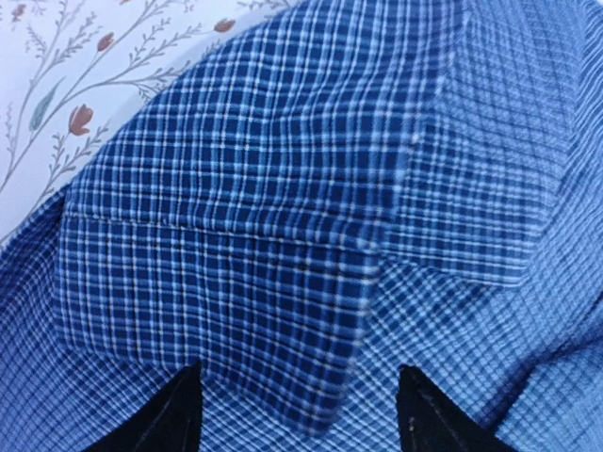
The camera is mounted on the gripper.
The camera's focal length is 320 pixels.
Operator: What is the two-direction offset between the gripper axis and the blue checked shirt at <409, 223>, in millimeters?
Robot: 41 right and 36 up
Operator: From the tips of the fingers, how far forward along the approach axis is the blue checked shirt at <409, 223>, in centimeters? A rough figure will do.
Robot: 4
